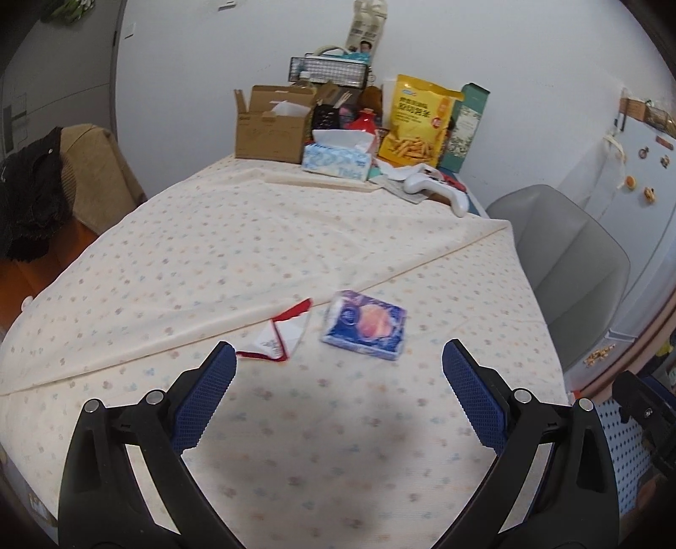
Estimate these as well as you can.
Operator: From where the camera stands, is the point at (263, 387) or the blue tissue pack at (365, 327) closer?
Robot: Pretty sure it's the point at (263, 387).
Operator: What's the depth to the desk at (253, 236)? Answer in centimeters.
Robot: Approximately 33 centimeters.
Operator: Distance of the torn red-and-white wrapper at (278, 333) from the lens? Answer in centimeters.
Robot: It's roughly 23 centimeters from the lens.
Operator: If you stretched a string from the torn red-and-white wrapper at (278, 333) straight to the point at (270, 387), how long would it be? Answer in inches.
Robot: About 2 inches apart.
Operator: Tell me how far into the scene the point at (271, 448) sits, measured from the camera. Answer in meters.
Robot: About 0.15 meters from the camera.
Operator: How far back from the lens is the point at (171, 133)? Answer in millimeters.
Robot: It's roughly 966 millimeters from the lens.
